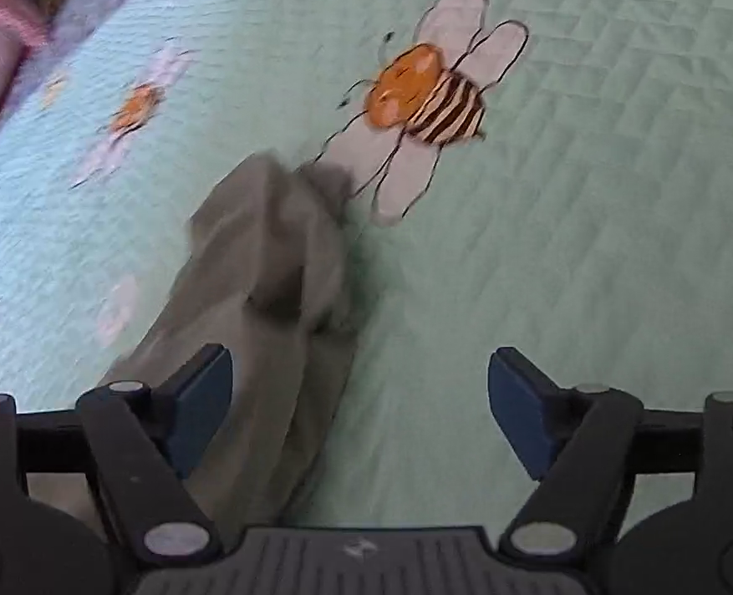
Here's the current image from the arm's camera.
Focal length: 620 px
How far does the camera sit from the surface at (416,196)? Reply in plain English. Relative to the camera, the surface at (416,196) sits at a depth of 10.3 in.
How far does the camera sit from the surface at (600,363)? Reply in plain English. Relative to the camera, the surface at (600,363) sits at a depth of 7.1 in.
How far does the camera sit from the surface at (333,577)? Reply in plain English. Relative to the camera, the surface at (333,577) sits at a depth of 2.2 in.
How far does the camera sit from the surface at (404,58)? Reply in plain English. Relative to the camera, the surface at (404,58) sits at a depth of 12.2 in.
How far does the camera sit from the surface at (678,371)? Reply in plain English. Relative to the camera, the surface at (678,371) sits at a depth of 6.4 in.
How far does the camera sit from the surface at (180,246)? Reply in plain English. Relative to the camera, the surface at (180,246) sits at a depth of 14.7 in.
